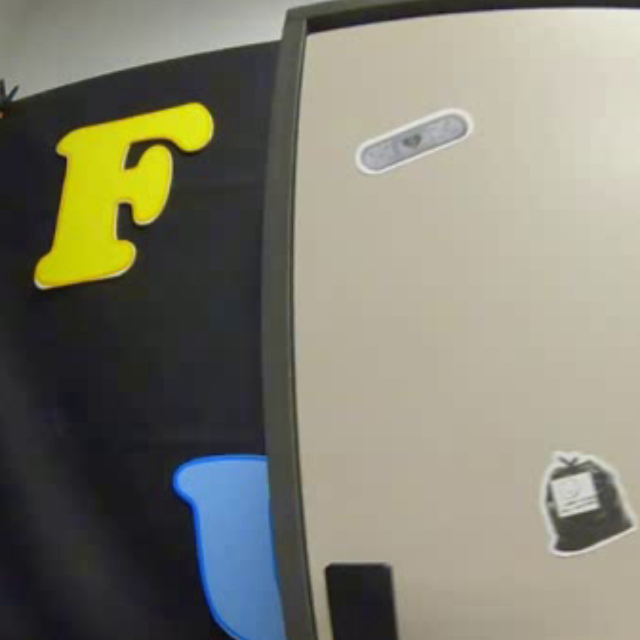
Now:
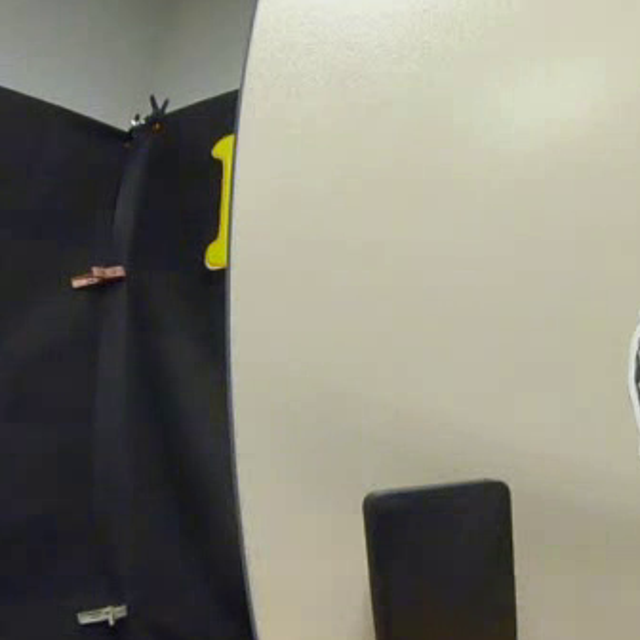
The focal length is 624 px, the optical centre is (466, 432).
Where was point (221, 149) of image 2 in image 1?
[69, 145]
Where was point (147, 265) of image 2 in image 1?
out of view
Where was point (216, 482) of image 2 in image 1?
[42, 540]
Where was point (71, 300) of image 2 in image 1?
out of view
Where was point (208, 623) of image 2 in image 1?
out of view
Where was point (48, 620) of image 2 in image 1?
out of view
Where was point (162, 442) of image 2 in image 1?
out of view
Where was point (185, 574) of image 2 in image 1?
out of view
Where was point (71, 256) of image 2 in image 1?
out of view
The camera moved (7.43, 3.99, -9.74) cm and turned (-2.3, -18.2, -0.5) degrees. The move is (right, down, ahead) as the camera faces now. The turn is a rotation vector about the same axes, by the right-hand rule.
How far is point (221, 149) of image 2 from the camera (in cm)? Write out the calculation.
Match in image 1: (69, 145)
Lens distortion: too large to triangulate
Depth by eye ≈ 94.3 cm
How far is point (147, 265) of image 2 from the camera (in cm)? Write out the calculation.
Match in image 1: out of view, so can't triangulate
Depth by eye ≈ 97.5 cm
